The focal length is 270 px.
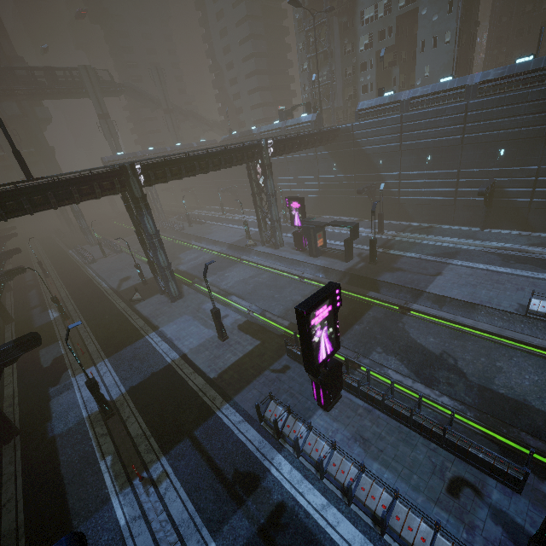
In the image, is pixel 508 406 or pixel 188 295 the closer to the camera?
pixel 508 406

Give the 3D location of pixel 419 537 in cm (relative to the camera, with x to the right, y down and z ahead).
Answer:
(438, 793, 817)

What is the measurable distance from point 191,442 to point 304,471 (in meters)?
5.35

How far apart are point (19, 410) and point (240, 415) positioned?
1383 centimetres

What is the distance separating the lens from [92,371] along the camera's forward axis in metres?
18.3

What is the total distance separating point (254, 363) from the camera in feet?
54.2

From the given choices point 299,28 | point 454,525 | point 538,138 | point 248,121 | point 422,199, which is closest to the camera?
point 454,525

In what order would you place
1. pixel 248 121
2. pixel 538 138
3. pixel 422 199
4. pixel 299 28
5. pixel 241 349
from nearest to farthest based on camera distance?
pixel 241 349
pixel 538 138
pixel 422 199
pixel 299 28
pixel 248 121

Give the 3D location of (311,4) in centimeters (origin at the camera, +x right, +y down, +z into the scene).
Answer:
(624, -4315, 4391)

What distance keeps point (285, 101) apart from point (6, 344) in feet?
234

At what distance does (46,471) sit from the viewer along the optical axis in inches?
495

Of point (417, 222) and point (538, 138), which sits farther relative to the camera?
point (417, 222)

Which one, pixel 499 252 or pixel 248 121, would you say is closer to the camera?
pixel 499 252

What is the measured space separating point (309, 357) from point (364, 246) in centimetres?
2125

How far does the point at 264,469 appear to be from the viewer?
11070 millimetres

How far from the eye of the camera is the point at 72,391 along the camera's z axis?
17000 millimetres

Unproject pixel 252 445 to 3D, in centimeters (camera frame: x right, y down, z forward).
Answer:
(-92, 761, 1202)

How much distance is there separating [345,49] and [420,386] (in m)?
51.6

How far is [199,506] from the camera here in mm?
10297

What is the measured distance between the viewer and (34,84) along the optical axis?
48938 millimetres

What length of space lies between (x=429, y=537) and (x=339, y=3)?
200 ft

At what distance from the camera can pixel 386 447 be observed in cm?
1104

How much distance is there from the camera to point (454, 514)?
8.88 m
